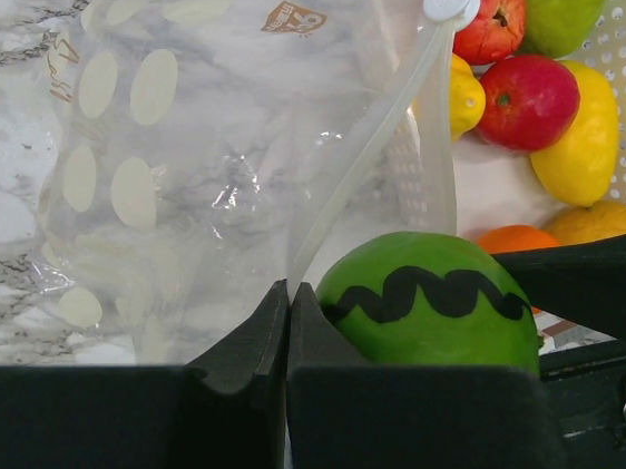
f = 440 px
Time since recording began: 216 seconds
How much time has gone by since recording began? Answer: 216 seconds have gone by since recording began.
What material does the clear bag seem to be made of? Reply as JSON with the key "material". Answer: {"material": "plastic"}
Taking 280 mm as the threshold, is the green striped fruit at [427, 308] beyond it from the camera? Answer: Nope.
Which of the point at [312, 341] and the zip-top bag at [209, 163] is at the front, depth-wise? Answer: point at [312, 341]
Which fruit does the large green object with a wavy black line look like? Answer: It looks like a watermelon, probably a toy one.
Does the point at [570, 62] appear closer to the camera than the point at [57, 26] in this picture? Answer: Nope.
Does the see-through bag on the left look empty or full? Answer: The bag looks empty.
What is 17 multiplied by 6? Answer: It's 102
